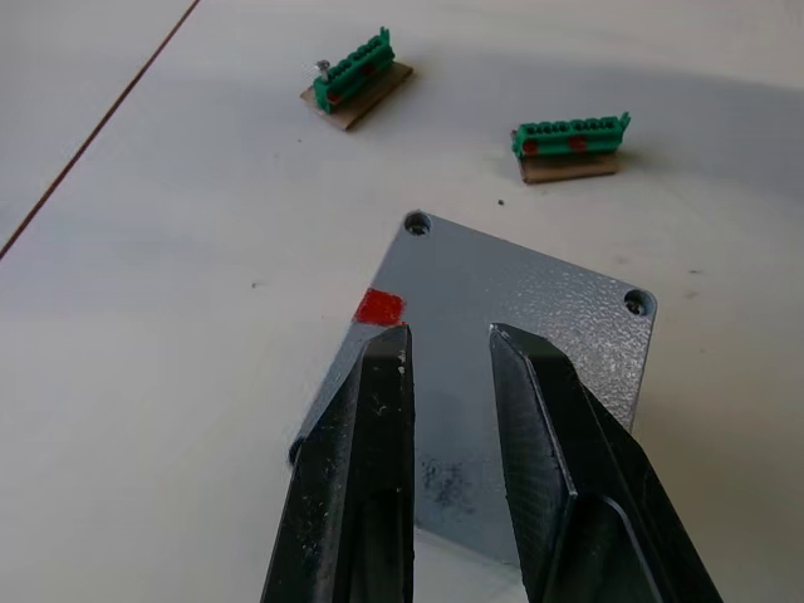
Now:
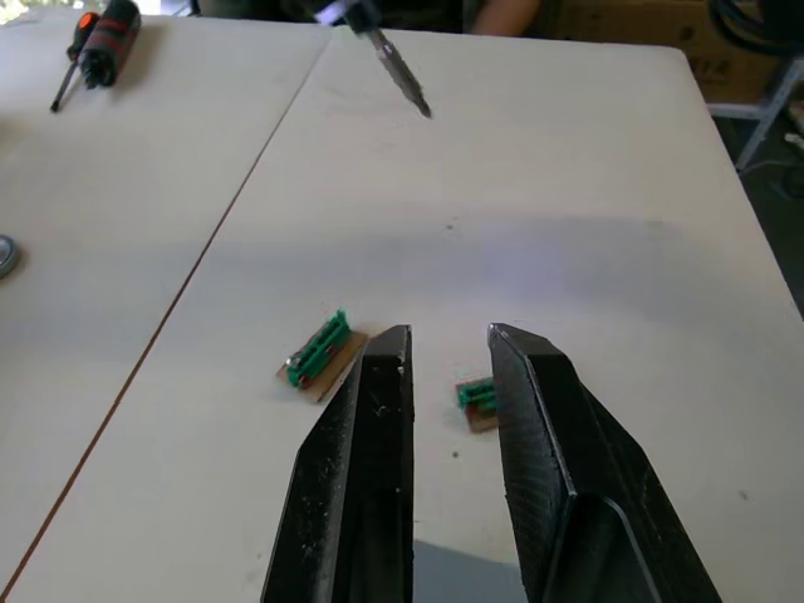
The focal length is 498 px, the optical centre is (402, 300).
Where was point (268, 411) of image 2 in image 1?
[288, 132]
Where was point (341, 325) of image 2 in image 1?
[383, 45]
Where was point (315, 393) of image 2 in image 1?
[346, 117]
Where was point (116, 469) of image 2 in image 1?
[112, 169]
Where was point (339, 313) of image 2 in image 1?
[383, 31]
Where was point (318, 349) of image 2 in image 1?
[353, 65]
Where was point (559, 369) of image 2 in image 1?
on the gripper
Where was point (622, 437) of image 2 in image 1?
on the gripper
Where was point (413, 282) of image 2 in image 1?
[475, 22]
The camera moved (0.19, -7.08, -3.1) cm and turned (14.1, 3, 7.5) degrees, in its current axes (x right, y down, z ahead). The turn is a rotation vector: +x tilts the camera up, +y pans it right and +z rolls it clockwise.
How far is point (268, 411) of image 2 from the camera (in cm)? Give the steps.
Same point in image 1: (288, 132)
Lens distortion: small
Corrected for the turn = (288, 132) rotated by (-14.1, -3, -7.5) degrees = (254, 276)
Shift in y = 276 − 411 = -135 px
Pixels from centre = 276 − 300 = -24 px
Depth = (focal length × move down − pixels from centre × move ahead) ÷ shift = (498 × (-7.08) − (-24) × (-3.1)) ÷ (-135) = (-3525.84 − 74.4) ÷ (-135) = -3600.24 ÷ (-135) = 26.7 cm
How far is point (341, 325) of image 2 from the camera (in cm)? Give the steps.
Same point in image 1: (383, 45)
Lens distortion: small
Corrected for the turn = (383, 45) rotated by (-14.1, -3, -7.5) degrees = (337, 190)
Shift in y = 190 − 325 = -135 px
Pixels from centre = 190 − 300 = -110 px
Depth = (focal length × move down − pixels from centre × move ahead) ÷ shift = (498 × (-7.08) − (-110) × (-3.1)) ÷ (-135) = (-3525.84 − 341) ÷ (-135) = -3866.84 ÷ (-135) = 28.6 cm
